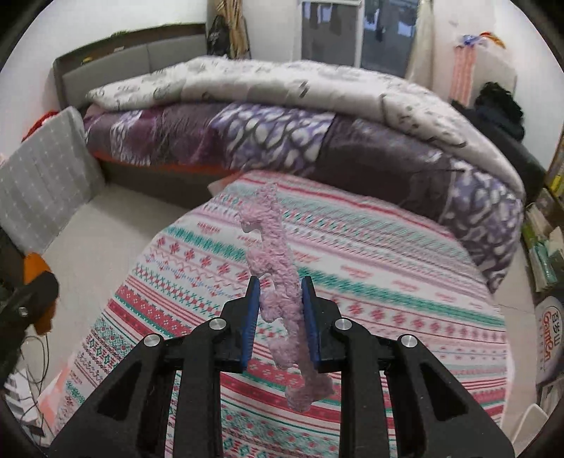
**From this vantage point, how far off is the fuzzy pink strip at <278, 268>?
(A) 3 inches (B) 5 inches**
B

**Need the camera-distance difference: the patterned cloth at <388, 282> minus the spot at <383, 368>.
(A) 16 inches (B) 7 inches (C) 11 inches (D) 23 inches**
B

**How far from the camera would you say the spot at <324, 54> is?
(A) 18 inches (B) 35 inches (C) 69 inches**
C

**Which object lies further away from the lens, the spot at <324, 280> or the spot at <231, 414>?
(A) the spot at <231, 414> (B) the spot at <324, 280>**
B

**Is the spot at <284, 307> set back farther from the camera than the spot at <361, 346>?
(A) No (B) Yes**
B

